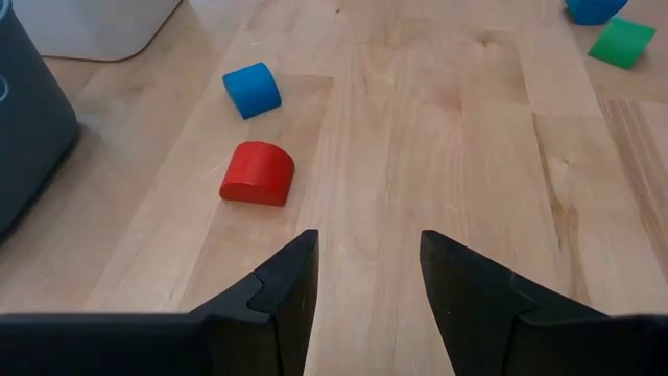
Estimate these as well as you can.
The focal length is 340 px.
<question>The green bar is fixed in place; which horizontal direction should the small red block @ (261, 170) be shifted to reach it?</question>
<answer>Right</answer>
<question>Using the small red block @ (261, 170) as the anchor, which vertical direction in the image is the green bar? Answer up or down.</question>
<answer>Up</answer>
